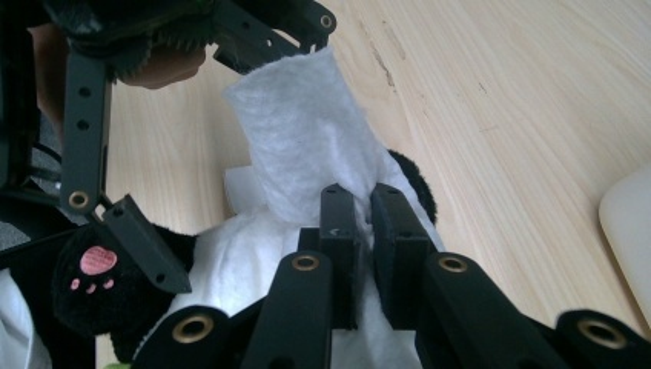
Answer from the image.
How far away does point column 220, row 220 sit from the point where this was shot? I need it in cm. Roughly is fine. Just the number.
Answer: 25
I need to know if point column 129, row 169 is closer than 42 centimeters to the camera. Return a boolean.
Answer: true
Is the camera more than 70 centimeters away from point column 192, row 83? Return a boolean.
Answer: false
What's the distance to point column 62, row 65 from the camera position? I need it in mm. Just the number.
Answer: 108
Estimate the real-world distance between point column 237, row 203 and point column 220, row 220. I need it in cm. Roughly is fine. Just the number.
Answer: 2
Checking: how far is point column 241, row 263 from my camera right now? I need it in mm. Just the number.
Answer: 118
